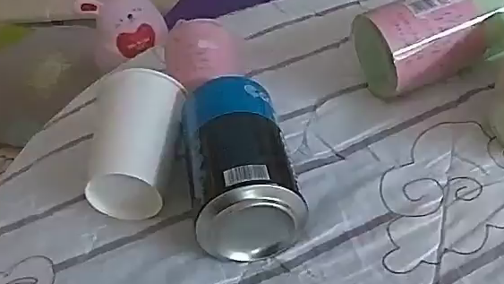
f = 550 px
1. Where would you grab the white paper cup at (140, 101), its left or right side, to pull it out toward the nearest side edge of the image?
Left.
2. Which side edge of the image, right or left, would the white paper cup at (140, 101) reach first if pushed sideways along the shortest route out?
Left.
